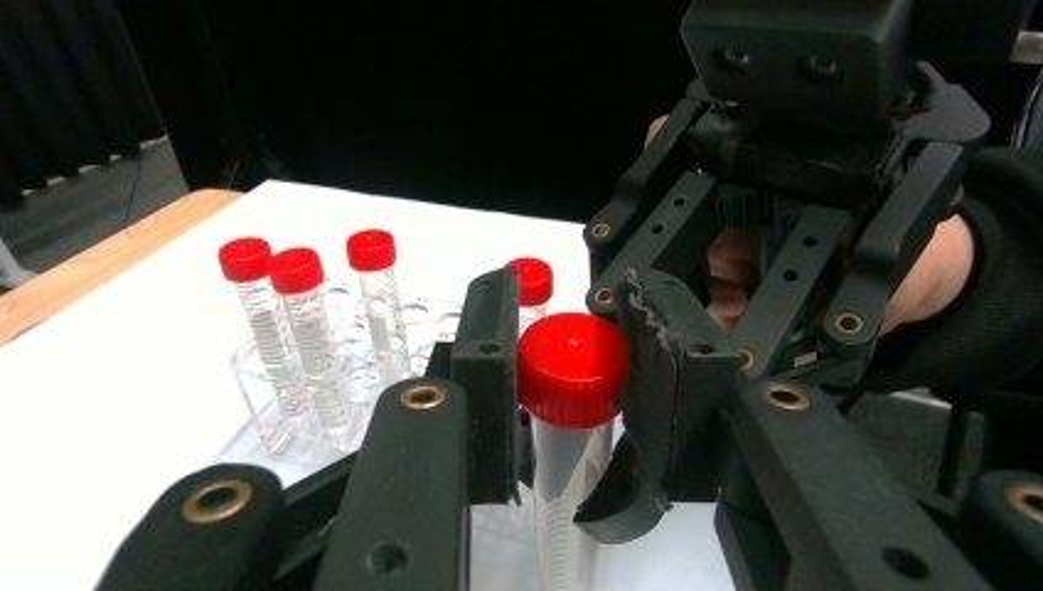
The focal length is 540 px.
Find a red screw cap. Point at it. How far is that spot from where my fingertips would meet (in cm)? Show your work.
Where the fingertips would meet: at (566, 331), depth ≈ 11.4 cm
Red screw cap: at (298, 274), depth ≈ 21.5 cm
Ahead = object depth - fingertip depth = 21.5 - 11.4 = 10.1 cm
Right of the fingertips ≈ -10.0 cm
Down from the fingertips ≈ -1.6 cm
Straight-line distance = √(ahead² + right² + down²) = √(10.1² + (-10.0)² + (-1.6)²) = 14.3 cm
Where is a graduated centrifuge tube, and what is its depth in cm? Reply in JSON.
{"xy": [574, 363], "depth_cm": 9.0}
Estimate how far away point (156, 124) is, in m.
2.253
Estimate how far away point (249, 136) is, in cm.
133.8
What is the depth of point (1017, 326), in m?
0.182
